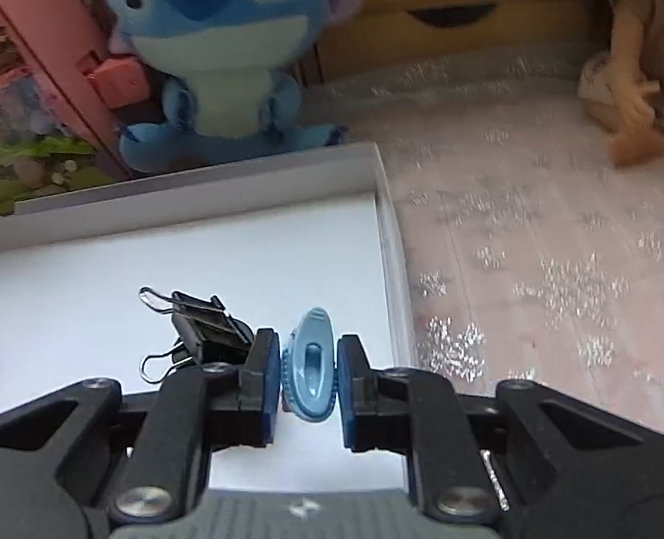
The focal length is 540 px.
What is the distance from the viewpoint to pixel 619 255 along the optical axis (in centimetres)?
24.7

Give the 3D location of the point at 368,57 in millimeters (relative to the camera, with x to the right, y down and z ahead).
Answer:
(31, -172, 425)

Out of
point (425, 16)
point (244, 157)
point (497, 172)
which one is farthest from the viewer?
point (425, 16)

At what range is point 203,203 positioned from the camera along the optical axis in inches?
13.02

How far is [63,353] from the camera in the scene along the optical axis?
0.26m

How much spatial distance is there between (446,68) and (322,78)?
0.10m

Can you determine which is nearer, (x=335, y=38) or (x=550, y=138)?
(x=550, y=138)

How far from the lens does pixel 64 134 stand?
0.38 meters

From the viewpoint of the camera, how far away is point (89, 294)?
29.4 centimetres

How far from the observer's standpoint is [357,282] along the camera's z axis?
26.6 centimetres

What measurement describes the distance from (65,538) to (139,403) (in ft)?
0.13

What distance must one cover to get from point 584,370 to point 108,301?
24.0cm

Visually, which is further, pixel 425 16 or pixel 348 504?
pixel 425 16

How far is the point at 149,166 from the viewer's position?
36.4cm

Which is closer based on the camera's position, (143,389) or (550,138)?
(143,389)

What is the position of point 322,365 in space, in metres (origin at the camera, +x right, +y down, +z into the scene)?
(-0.002, 0.023, 0.132)

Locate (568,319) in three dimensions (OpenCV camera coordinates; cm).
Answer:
(10.3, 2.4, 22.4)

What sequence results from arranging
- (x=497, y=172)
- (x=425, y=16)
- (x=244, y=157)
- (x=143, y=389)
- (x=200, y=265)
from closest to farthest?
(x=143, y=389)
(x=200, y=265)
(x=497, y=172)
(x=244, y=157)
(x=425, y=16)

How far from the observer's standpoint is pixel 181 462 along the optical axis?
6.7 cm

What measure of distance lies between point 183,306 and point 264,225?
0.12 metres

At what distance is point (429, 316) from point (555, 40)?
0.976 feet

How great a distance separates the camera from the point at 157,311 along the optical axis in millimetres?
272

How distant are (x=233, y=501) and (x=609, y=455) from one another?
0.159 feet
